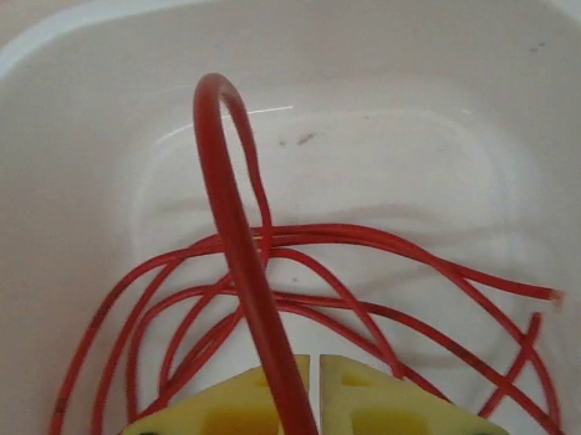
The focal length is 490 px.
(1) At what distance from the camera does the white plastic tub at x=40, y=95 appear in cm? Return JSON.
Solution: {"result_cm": 12.6}
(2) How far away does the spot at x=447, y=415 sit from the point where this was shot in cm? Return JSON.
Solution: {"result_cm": 6.8}
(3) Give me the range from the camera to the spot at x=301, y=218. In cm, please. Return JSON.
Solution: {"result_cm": 16.3}
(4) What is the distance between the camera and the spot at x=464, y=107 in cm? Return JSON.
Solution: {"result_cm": 14.4}
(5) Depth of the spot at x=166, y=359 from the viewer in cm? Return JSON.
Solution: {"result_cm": 16.8}
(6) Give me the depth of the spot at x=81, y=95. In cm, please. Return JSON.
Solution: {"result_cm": 13.3}
